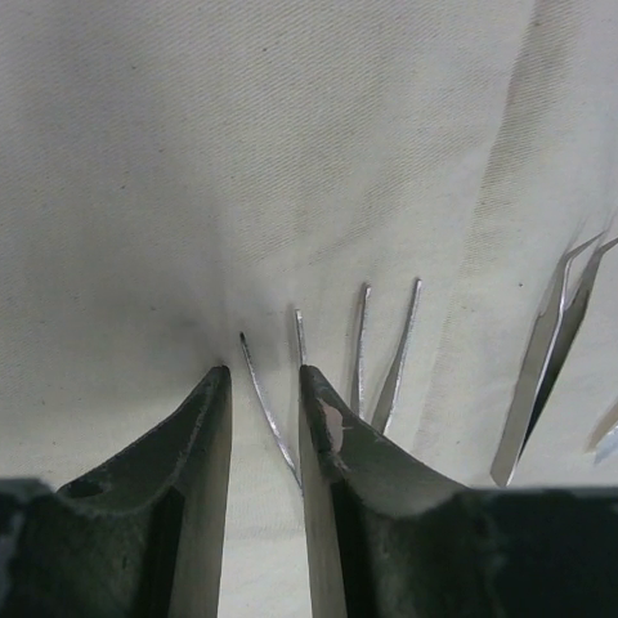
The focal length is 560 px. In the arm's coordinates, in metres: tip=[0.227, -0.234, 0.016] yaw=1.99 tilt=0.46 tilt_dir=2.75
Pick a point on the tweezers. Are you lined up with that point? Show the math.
Tweezers: pixel (559, 322)
Spot straight below the gripper: (258, 372)
Error right in the image ~ 0.103 m
Error up in the image ~ -0.005 m (as if seen from straight overhead; perspective puts the point's pixel above the landing spot)
Image right, in the arm's axes = (cos(yaw), sin(yaw)) = (cos(1.99), sin(1.99)) = (-0.407, 0.913)
Image up, in the arm's axes = (-sin(yaw), cos(yaw)) = (-0.913, -0.407)
Move = error right * image right + error up * image up = 0.103 * (-0.407, 0.913) + (-0.005) * (-0.913, -0.407) = (-0.037, 0.096) m
New position = tip + move = (0.227, -0.234) + (-0.037, 0.096) = (0.190, -0.138) m
Length of the move = sqrt((-0.037)**2 + 0.096**2) = 0.103 m
Lined up (within 0.02 m)? 0.103 >= 0.02, so no
